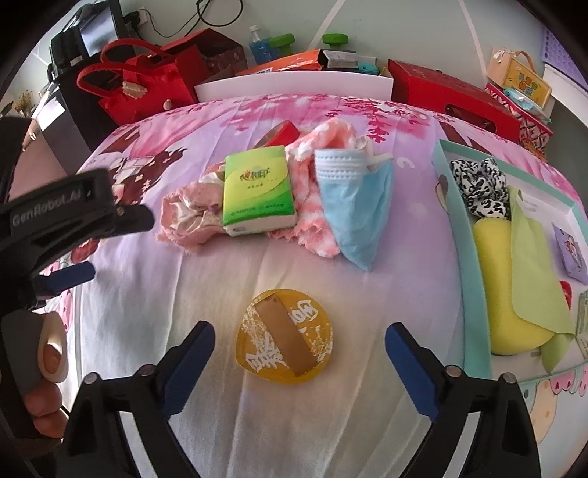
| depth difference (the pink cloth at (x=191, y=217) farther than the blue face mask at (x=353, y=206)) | 0.05 m |
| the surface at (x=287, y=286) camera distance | 0.14 m |
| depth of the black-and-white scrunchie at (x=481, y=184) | 0.13 m |
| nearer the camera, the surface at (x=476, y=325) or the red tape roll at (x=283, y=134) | the surface at (x=476, y=325) |
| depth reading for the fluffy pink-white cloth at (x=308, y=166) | 0.15 m |
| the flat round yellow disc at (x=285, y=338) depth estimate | 0.10 m |
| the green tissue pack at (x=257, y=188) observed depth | 0.14 m |
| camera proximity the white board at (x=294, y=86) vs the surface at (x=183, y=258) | the surface at (x=183, y=258) |
